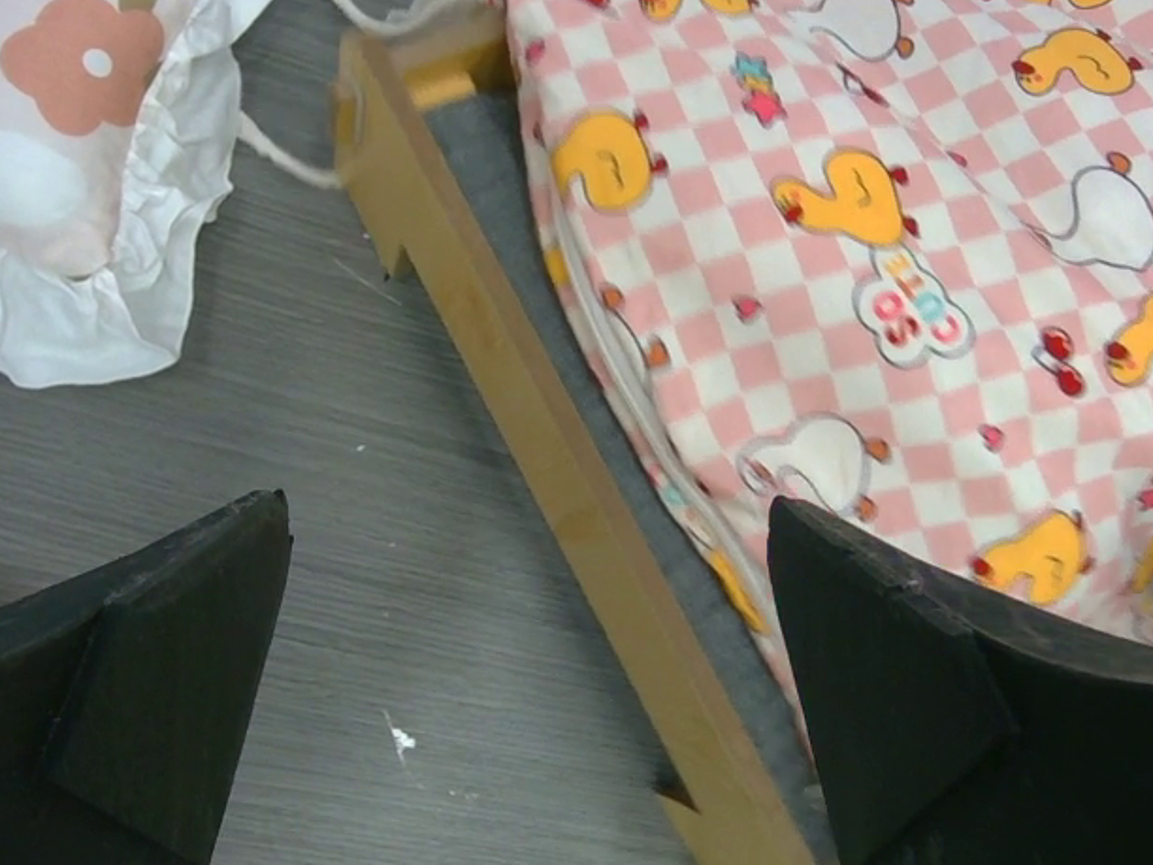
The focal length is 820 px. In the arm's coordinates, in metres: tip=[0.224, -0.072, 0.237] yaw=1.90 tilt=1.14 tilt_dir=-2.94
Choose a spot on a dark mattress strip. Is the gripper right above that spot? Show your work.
Dark mattress strip: pixel (505, 187)
Going straight down, the gripper lands at: (391, 580)
Gap right in the image: about 0.026 m
Gap up in the image: about 0.143 m
Image right, in the arm's axes = (cos(yaw), sin(yaw)) = (cos(1.90), sin(1.90)) = (-0.323, 0.946)
Image up, in the arm's axes = (-sin(yaw), cos(yaw)) = (-0.946, -0.323)
Move = gap right * image right + gap up * image up = 0.026 * (-0.323, 0.946) + 0.143 * (-0.946, -0.323) = (-0.144, -0.022) m
Target = tip + move = (0.224, -0.072) + (-0.144, -0.022) = (0.080, -0.094) m
Distance to move = sqrt((-0.144)^2 + (-0.022)^2) = 0.146 m
Lined up (within 0.02 m)? 0.146 >= 0.02, so no
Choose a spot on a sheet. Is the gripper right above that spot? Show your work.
Sheet: pixel (948, 208)
Going straight down, the gripper lands at: (391, 580)
Gap right in the image: about 0.169 m
Gap up in the image: about 0.122 m
Image right, in the arm's axes = (cos(yaw), sin(yaw)) = (cos(1.90), sin(1.90)) = (-0.323, 0.946)
Image up, in the arm's axes = (-sin(yaw), cos(yaw)) = (-0.946, -0.323)
Move = gap right * image right + gap up * image up = 0.169 * (-0.323, 0.946) + 0.122 * (-0.946, -0.323) = (-0.170, 0.120) m
Target = tip + move = (0.224, -0.072) + (-0.170, 0.120) = (0.054, 0.048) m
Distance to move = sqrt((-0.170)^2 + 0.120^2) = 0.208 m
Lined up (within 0.02 m)? 0.208 >= 0.02, so no
